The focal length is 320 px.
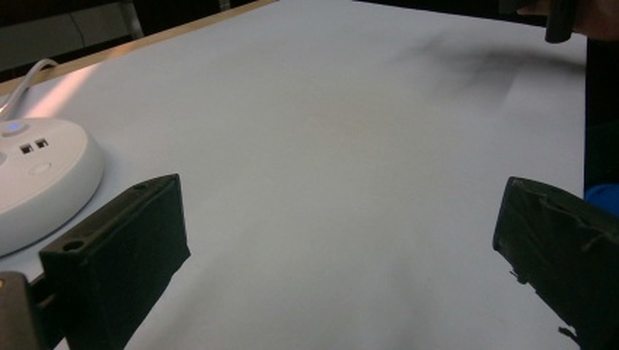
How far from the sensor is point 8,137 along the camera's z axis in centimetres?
21.6

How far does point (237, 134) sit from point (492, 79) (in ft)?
0.926

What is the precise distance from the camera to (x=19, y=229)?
17.3 cm

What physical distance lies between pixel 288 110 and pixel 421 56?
207 mm

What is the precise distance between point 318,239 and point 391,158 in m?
0.096

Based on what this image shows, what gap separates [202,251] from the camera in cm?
18.1

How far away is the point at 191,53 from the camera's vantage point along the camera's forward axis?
1.335 ft

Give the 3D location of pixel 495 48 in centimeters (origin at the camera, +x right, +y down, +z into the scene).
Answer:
(24.4, -16.7, 41.4)

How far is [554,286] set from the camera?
0.072m

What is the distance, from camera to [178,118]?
0.947 ft

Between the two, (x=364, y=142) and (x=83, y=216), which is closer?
(x=83, y=216)

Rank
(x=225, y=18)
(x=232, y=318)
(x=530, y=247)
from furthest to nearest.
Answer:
1. (x=225, y=18)
2. (x=232, y=318)
3. (x=530, y=247)

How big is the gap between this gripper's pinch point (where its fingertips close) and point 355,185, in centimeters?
11.0

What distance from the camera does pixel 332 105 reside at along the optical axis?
304 millimetres

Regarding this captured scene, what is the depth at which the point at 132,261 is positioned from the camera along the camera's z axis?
0.069 metres

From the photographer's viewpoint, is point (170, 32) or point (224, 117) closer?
point (224, 117)

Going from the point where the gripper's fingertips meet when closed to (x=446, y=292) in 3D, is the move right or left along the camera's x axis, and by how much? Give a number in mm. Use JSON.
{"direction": "right", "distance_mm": 60}

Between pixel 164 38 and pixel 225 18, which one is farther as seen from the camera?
pixel 225 18

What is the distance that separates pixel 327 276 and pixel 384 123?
0.525ft

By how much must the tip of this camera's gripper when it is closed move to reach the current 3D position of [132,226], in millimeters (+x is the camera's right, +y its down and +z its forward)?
(-48, 4, -45)

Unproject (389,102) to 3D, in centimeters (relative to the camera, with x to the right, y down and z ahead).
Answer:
(7.7, -7.1, 30.8)

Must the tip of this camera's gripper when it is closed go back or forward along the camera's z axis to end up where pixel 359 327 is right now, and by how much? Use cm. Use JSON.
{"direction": "forward", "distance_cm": 3.5}

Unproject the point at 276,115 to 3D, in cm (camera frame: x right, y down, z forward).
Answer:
(-3.0, -5.4, 29.1)

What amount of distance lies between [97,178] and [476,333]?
0.797 feet

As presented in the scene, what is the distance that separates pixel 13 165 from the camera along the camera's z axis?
193 mm

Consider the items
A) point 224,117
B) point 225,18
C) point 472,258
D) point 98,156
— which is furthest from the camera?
point 225,18

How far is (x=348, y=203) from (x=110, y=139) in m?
0.206
